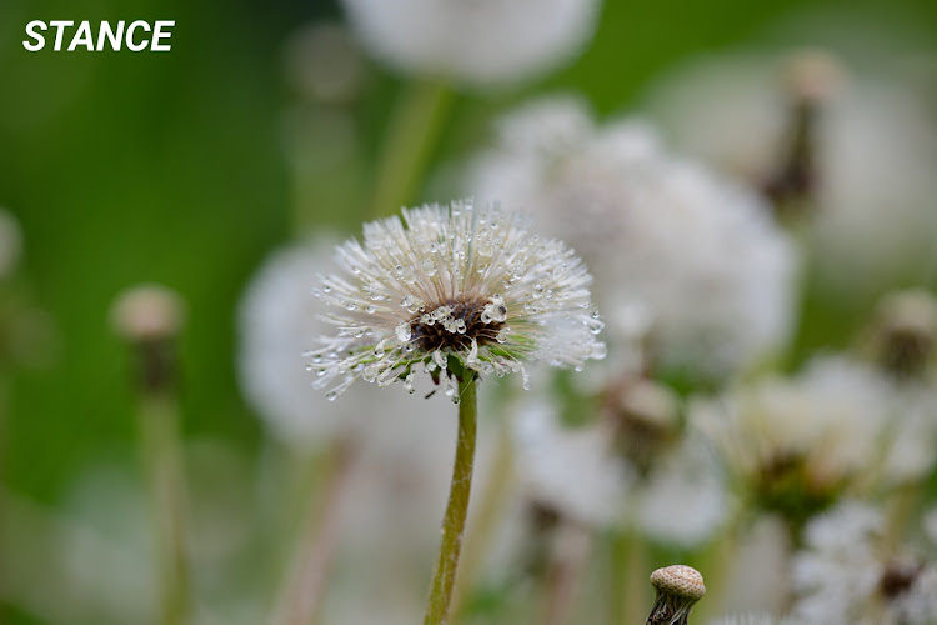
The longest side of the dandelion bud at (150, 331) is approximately 0.02 m.
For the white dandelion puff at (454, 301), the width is 0.03 m.
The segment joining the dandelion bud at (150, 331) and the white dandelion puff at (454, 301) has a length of 0.13 m.
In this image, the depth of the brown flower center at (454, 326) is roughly 0.27 m.
